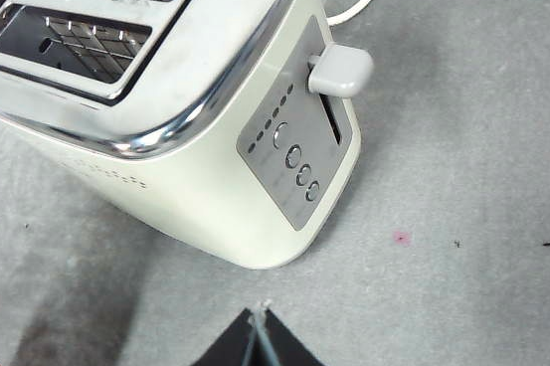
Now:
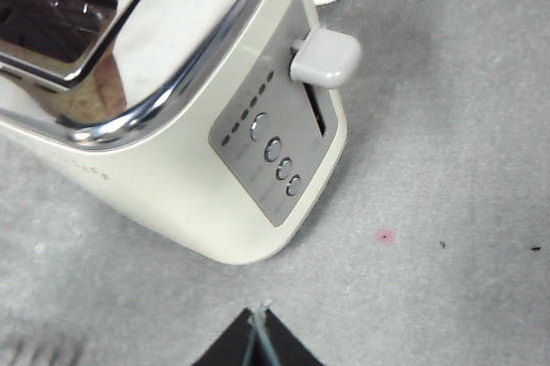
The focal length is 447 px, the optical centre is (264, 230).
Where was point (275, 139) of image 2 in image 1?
[296, 147]
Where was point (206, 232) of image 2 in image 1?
[232, 236]
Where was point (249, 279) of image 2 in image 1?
[272, 284]
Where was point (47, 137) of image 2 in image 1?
[90, 149]
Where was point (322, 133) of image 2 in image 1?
[338, 142]
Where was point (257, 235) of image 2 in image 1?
[279, 239]
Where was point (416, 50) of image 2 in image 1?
[423, 63]
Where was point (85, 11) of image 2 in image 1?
[120, 38]
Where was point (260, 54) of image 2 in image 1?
[280, 69]
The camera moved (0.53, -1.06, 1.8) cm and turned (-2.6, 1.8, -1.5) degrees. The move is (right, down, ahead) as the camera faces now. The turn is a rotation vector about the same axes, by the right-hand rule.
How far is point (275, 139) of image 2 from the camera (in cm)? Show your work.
In image 1: (296, 147)
Lens distortion: small
Without the rotation = (296, 147) rotated by (2.6, -1.8, 1.5) degrees = (285, 127)
Shift in y = 127 - 139 = -12 px
Pixels from centre = 127 - 230 = -103 px
Depth = (focal length × move down - pixels from centre × move ahead) / shift = (447 × (-1.06) - (-103) × 1.8) / (-12) = (-473.82 - (-185.4)) / (-12) = -288.42 / (-12) = 24.0 cm
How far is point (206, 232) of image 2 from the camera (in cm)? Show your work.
In image 1: (232, 236)
Lens distortion: small
Without the rotation = (232, 236) rotated by (2.6, -1.8, 1.5) degrees = (218, 215)
Shift in y = 215 - 232 = -17 px
Pixels from centre = 215 - 230 = -15 px
Depth = (focal length × move down - pixels from centre × move ahead) / shift = (447 × (-1.06) - (-15) × 1.8) / (-17) = (-473.82 - (-27)) / (-17) = -446.82 / (-17) = 26.3 cm
